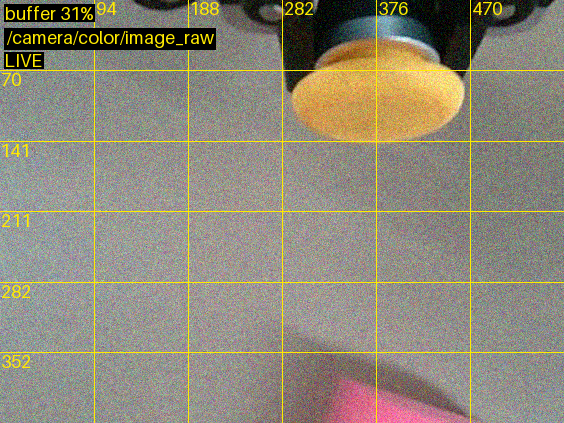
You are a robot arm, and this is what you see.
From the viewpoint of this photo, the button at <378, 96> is 131 mm away.
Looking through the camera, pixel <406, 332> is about 237 mm away.
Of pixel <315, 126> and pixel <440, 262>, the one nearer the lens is pixel <315, 126>.
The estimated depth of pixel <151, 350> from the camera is 229 mm.
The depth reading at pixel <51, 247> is 233 mm.
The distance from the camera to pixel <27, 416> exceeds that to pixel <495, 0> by 108 mm.
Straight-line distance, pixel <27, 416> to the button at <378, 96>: 177 mm.
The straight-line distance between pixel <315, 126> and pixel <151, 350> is 124 mm.
